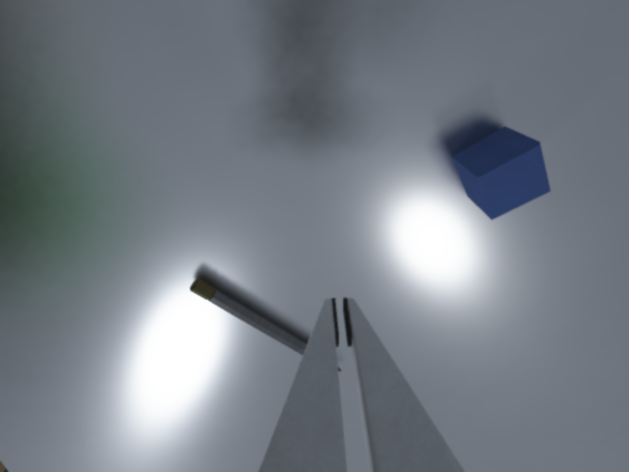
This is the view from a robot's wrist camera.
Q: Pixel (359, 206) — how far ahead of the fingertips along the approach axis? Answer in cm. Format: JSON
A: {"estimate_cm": 7.3}
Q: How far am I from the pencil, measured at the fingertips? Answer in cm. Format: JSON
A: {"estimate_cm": 11.1}
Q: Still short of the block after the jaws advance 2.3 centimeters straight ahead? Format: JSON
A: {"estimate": true}
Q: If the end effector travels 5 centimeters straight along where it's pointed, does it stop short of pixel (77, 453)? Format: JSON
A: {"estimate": true}
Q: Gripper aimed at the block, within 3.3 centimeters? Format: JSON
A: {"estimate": false}
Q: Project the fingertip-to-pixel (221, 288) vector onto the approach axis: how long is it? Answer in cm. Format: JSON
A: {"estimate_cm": 7.2}
